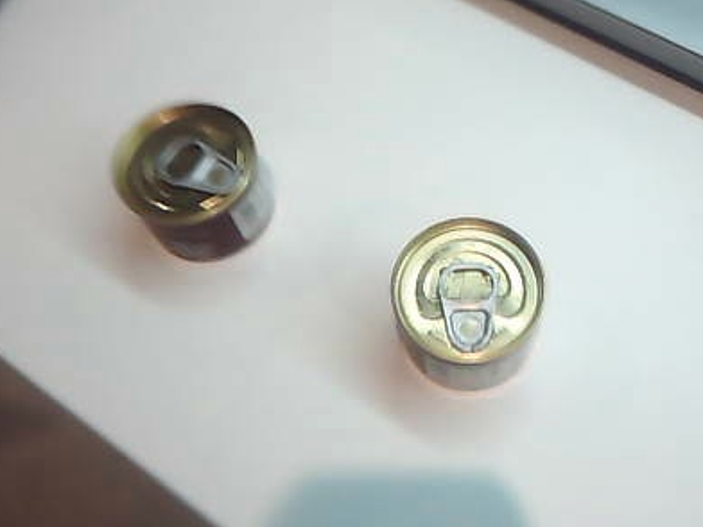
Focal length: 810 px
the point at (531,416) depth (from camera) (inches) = 11.7
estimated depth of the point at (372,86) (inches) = 15.0
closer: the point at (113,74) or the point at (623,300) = point at (623,300)
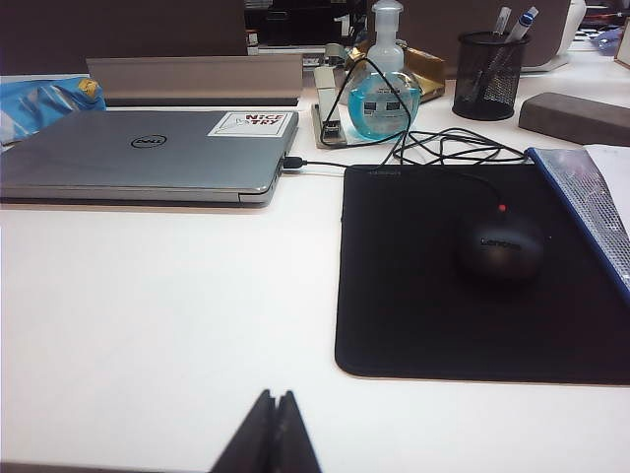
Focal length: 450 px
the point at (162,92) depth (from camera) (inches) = 30.6
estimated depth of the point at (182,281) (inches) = 13.5
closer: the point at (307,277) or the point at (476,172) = point at (307,277)
